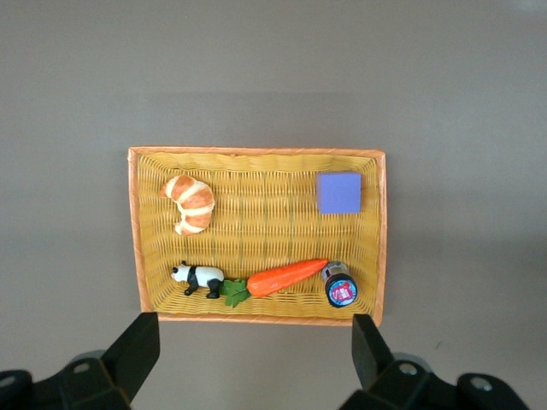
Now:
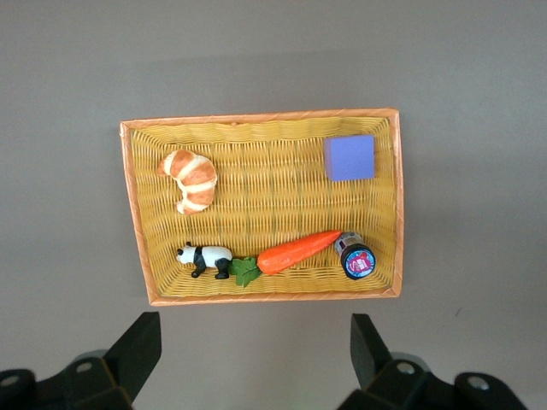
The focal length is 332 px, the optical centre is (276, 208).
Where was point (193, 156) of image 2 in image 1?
[193, 182]
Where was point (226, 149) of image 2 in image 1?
[225, 176]
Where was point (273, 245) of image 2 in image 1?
[263, 269]
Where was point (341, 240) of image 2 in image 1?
[327, 269]
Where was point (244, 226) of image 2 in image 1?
[237, 249]
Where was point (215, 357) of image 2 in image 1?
[201, 374]
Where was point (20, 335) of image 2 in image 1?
[15, 340]
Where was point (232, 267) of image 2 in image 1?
[222, 288]
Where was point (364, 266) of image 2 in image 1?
[346, 295]
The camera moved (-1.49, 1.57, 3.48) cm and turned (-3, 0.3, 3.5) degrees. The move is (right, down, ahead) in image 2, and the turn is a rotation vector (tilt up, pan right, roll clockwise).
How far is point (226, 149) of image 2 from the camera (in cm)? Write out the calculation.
In image 1: (225, 176)
Lens distortion: small
With the camera's turn undone = (225, 176) rotated by (3, -0.3, -3.5) degrees = (220, 162)
Shift in y = 162 - 149 = 13 px
Pixels from centre = 162 - 208 = -46 px
Depth = (focal length * move down - pixels from centre * move ahead) / shift = (332 * 1.57 - (-46) * 3.48) / 13 = (521.24 - (-160.08)) / 13 = 681.32 / 13 = 52.4 cm
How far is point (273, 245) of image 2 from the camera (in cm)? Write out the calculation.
In image 1: (263, 269)
Lens distortion: small
With the camera's turn undone = (263, 269) rotated by (3, -0.3, -3.5) degrees = (265, 252)
Shift in x = 265 - 273 = -8 px, too small to triangulate
Estimated depth ≈ 55.7 cm
